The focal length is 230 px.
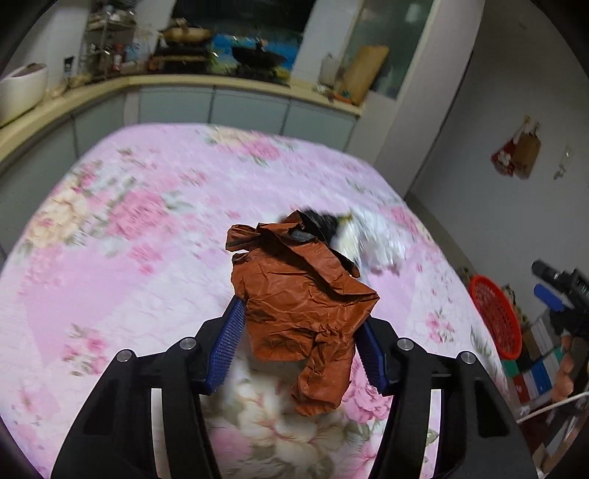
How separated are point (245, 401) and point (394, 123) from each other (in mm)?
1081

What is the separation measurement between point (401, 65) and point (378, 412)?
47.53 inches

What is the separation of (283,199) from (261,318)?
0.23 m

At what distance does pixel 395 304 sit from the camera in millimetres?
230

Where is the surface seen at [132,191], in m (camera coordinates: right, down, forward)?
(-0.208, -0.069, 0.232)

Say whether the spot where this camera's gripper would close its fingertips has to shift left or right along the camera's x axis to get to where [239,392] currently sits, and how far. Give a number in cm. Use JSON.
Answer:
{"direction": "left", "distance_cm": 3.7}

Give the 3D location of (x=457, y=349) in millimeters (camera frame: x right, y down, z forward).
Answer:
(194, 124, 196)

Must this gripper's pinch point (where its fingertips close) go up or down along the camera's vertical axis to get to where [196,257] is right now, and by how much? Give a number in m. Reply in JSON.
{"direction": "up", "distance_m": 0.023}

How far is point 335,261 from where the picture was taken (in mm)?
103

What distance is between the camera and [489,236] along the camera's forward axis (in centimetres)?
146.9

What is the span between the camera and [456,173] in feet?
5.77

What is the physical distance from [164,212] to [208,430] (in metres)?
0.22

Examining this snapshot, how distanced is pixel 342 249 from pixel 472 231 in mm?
2190

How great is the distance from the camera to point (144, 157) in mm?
291

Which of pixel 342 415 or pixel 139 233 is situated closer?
pixel 342 415

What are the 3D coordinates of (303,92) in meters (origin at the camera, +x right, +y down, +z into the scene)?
(0.047, -0.750, 0.936)

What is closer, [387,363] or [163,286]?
[387,363]

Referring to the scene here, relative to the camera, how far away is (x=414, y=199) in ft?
7.65

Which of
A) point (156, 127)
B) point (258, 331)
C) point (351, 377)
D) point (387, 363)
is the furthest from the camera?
point (156, 127)

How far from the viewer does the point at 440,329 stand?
0.21m

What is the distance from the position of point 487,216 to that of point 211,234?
2225 mm

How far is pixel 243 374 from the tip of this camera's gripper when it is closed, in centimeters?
6.7

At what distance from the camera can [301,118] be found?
1.00 m

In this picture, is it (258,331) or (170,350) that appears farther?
(258,331)

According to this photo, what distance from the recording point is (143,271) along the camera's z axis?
0.562 ft

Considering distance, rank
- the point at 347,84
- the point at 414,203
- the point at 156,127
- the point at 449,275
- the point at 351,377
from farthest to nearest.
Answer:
the point at 414,203
the point at 347,84
the point at 156,127
the point at 449,275
the point at 351,377

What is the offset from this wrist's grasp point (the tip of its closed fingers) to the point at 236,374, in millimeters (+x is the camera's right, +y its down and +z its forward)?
(-40, 56, 7)
